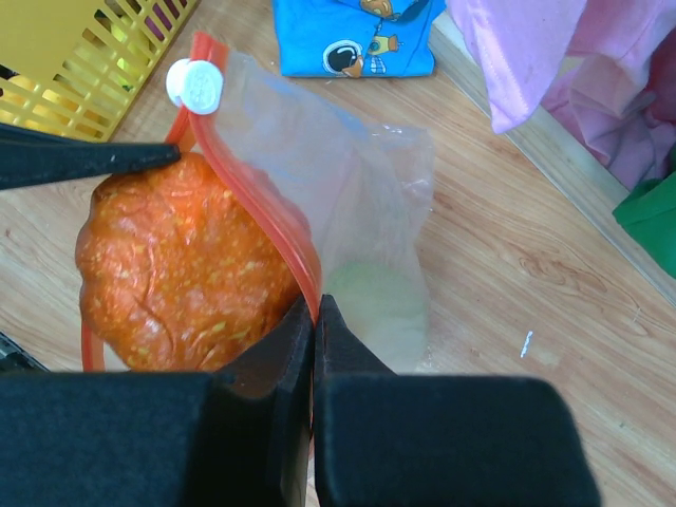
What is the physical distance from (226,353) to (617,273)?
1.279ft

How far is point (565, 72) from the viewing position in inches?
15.35

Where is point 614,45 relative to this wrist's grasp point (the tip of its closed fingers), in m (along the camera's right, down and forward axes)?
(0.139, -0.117, 0.044)

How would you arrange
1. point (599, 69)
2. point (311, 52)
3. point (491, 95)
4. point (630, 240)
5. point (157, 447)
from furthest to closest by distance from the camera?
point (311, 52), point (630, 240), point (599, 69), point (491, 95), point (157, 447)

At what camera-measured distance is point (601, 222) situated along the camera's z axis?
37.0 cm

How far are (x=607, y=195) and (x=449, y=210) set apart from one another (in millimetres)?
130

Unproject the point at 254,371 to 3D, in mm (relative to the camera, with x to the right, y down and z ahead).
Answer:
(-16, 23, 79)

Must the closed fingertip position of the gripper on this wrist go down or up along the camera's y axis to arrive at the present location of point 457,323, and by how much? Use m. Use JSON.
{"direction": "down", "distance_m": 0.049}

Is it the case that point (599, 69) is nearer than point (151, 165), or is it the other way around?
point (151, 165)

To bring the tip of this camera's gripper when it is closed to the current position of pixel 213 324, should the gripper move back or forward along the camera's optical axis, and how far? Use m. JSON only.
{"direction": "back", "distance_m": 0.027}

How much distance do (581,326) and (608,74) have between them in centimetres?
23.4

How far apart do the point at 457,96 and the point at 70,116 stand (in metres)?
0.363

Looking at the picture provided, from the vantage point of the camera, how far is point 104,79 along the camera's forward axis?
375 mm

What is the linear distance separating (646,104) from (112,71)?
17.66 inches

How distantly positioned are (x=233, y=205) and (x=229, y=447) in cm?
9.5

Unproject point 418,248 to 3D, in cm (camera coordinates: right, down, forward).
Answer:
(8.1, -0.2, 39.8)

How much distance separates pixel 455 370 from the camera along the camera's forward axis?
0.384 metres

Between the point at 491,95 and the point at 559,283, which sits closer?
the point at 491,95

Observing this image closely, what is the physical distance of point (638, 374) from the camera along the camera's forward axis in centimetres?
36.9

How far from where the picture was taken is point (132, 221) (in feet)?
0.393

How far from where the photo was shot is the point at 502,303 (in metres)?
0.386

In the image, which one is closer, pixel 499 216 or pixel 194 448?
pixel 194 448

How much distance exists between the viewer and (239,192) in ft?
0.401

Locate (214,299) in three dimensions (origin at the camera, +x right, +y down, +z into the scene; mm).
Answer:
(-36, 15, 123)

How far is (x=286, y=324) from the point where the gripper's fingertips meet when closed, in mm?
40

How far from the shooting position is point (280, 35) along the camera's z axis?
404mm

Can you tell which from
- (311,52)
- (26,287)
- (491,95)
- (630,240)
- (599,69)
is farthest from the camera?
(26,287)
